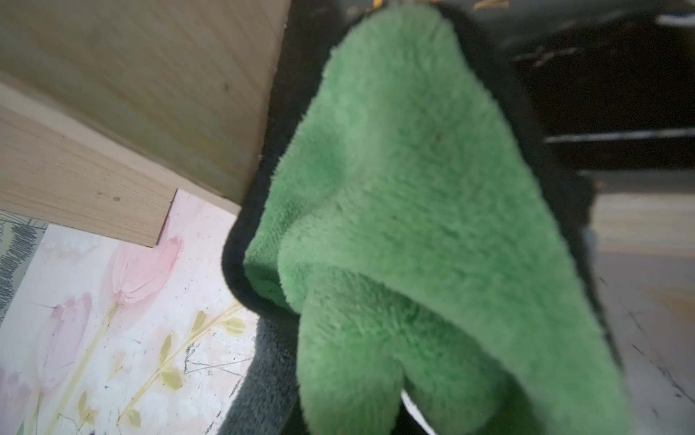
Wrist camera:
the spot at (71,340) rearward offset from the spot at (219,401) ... 3in
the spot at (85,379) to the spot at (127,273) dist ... 4in
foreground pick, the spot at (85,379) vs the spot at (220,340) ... the spot at (220,340)
